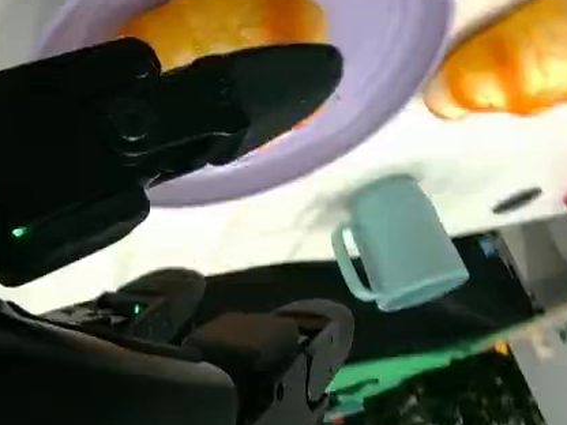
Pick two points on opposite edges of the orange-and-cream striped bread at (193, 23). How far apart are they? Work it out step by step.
Actual size ≈ 7.8 cm
Endpoints: (119, 36), (315, 2)
Apparent size = sqrt((315 - 119)^2 + (36 - 2)^2) = 199 px
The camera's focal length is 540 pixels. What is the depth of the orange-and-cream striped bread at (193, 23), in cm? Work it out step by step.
Distance from the camera = focal length * actual size / apparent size = 540 * 7.8 / 199 = 21.2 cm
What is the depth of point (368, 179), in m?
0.43
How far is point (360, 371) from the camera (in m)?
0.97
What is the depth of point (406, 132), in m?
0.38
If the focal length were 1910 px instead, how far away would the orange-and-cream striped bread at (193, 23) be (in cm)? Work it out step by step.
Distance from the camera = focal length * actual size / apparent size = 1910 * 7.8 / 199 = 74.9 cm
